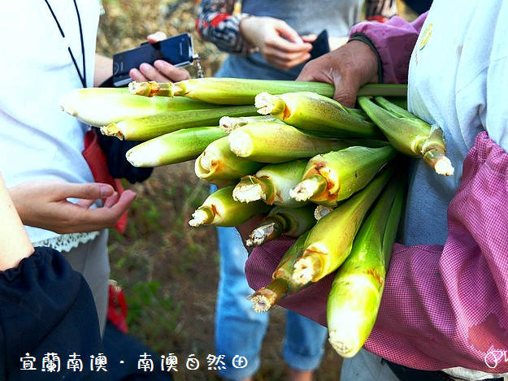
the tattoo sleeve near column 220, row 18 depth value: 157.6 cm
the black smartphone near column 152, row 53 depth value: 129.8 cm
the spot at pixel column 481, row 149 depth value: 92.0 cm
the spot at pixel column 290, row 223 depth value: 97.3 cm
